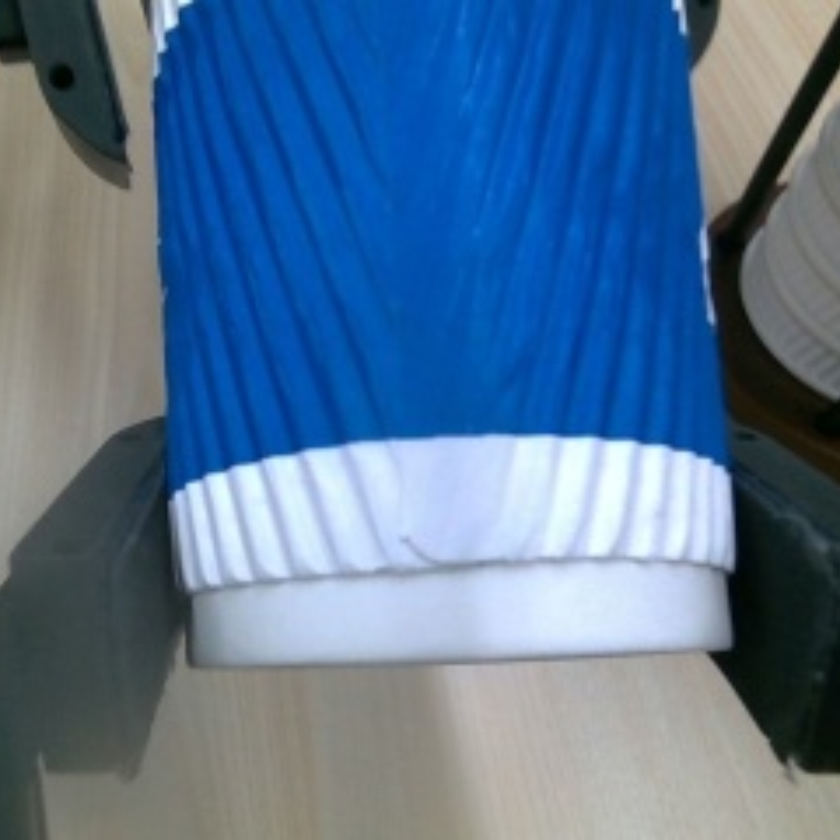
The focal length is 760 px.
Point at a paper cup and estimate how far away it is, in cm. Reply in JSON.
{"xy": [449, 484], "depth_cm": 6.3}
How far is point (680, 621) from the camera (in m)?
0.067
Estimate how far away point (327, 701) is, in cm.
17.9
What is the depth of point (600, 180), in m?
0.068
